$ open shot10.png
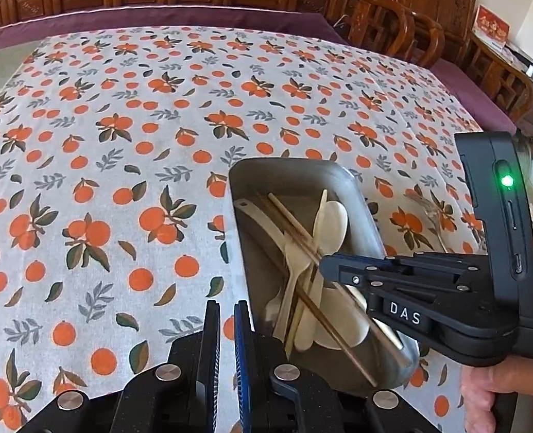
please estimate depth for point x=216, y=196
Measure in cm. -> 31.4cm
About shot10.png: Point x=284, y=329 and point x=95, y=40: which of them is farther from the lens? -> Point x=95, y=40
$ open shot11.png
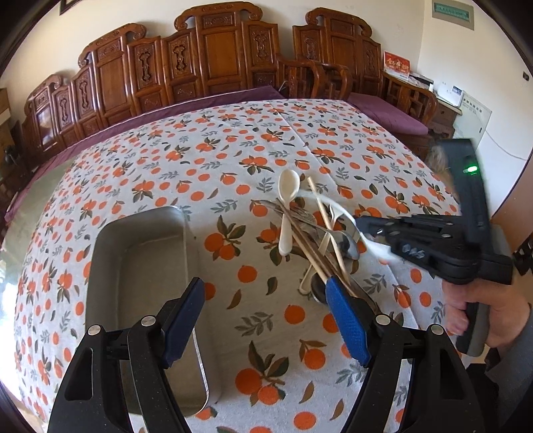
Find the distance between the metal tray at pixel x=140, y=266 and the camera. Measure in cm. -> 21.9cm
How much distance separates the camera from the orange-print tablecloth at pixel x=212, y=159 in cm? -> 35.6cm
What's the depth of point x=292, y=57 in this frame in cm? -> 95.9cm
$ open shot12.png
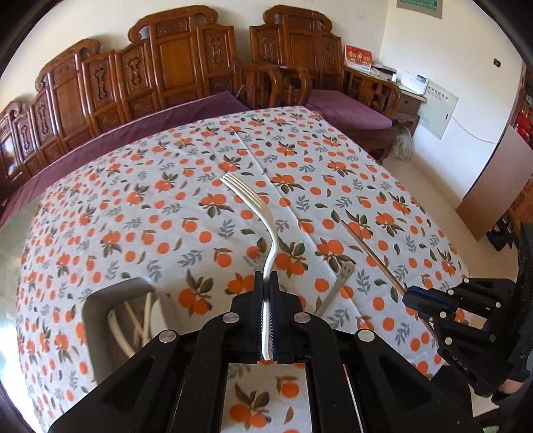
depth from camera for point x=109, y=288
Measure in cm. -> 19.0cm
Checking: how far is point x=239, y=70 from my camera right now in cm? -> 90.3cm
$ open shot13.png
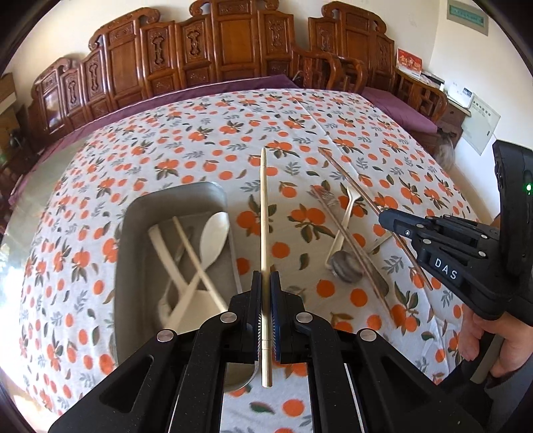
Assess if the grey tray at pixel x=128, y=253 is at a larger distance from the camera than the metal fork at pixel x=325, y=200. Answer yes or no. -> No
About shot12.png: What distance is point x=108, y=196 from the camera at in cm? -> 35.2cm
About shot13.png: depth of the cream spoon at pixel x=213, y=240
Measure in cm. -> 22.1cm
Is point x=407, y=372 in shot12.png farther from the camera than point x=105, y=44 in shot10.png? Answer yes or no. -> No
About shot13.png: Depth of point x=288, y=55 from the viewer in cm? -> 91.0cm
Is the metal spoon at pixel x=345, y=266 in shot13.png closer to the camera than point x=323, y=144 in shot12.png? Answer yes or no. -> Yes
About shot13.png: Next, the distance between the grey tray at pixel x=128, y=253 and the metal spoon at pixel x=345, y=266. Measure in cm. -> 24.3cm
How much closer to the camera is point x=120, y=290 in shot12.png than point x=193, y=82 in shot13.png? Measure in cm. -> 73.6cm
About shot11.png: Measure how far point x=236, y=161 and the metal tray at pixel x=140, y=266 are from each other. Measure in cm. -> 23.8cm
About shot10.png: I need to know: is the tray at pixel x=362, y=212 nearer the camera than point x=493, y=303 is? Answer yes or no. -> No
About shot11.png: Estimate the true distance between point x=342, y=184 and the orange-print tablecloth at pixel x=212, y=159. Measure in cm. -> 23.2cm
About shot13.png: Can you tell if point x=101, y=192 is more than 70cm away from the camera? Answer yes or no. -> No
